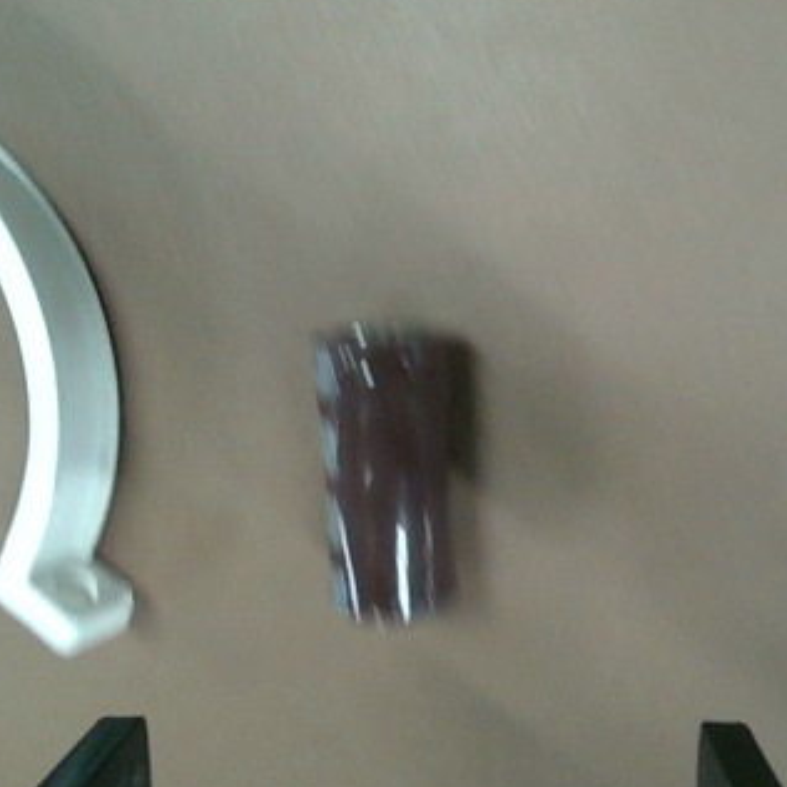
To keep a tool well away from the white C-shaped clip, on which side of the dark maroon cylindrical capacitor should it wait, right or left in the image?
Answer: Right
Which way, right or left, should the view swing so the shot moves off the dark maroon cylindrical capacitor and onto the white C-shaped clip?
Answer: Left
